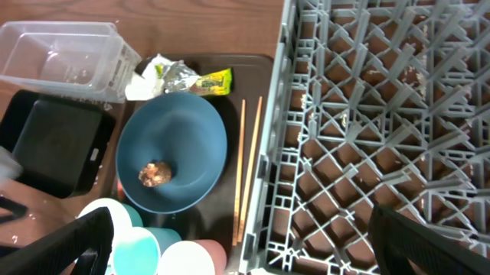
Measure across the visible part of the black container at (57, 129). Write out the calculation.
True size ≈ 19.8 cm
Opposite edges: (34, 187), (66, 99)
Apparent size = √((66 - 34)² + (187 - 99)²) = 94 px
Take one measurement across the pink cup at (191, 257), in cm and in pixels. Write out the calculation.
True size ≈ 9.2 cm
Opposite edges: (161, 257), (226, 257)
Apparent size = 226 - 161 = 65 px
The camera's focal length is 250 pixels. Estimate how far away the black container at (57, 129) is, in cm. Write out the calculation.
Depth = focal length × true size / apparent size = 250 × 19.8 / 94 = 52.7 cm
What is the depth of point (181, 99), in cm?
43.2
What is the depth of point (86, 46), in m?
0.555
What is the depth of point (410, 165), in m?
0.328
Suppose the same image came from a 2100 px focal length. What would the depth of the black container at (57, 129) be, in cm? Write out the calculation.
Depth = focal length × true size / apparent size = 2100 × 19.8 / 94 = 442.3 cm
